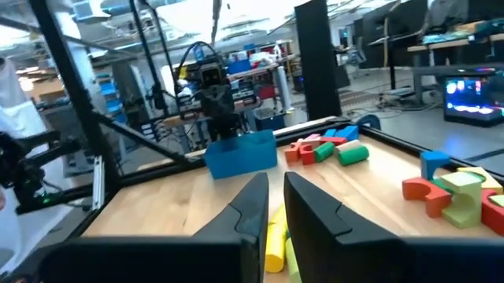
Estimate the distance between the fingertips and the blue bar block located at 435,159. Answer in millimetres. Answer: 372 mm.
